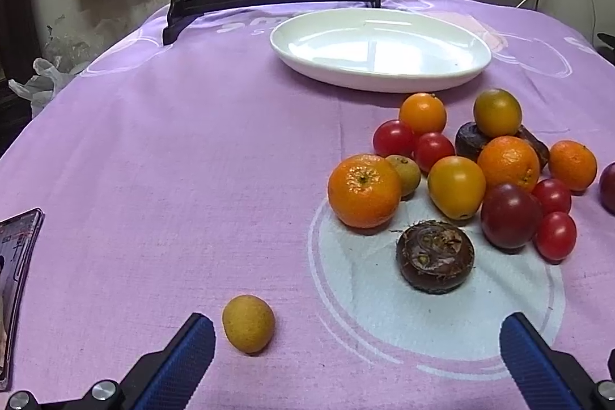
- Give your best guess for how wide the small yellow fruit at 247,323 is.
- Maybe 2.7 centimetres.
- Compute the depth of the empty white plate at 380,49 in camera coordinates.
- Looks like 39.2 centimetres.
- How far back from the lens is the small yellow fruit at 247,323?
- About 14.6 centimetres from the camera.
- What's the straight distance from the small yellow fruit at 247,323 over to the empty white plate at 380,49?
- It's about 36.4 centimetres.
